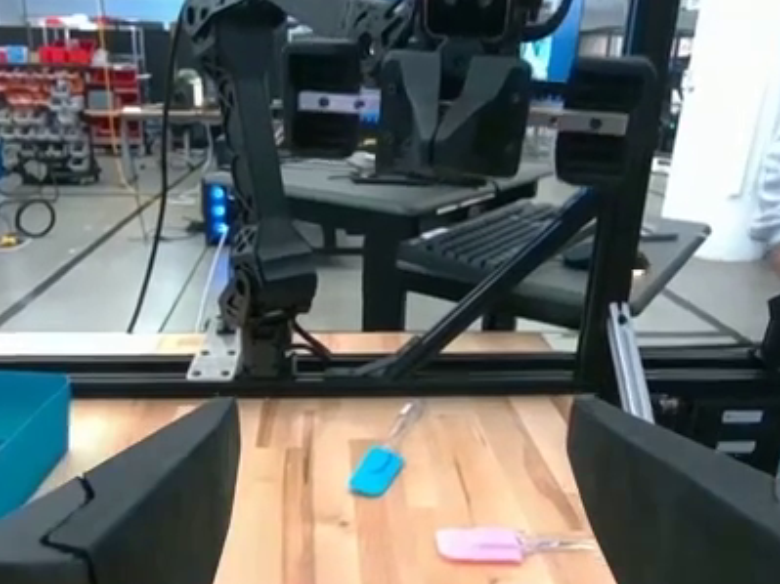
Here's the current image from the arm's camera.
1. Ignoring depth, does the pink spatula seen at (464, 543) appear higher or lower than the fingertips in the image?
The pink spatula seen at (464, 543) is lower in the image.
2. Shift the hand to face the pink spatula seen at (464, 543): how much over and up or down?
Adjust 73 mm to the right and 262 mm down.
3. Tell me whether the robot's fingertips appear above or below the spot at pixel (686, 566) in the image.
The robot's fingertips appear above the spot at pixel (686, 566) in the image.
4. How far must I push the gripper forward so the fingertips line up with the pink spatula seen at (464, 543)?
283 mm or so.
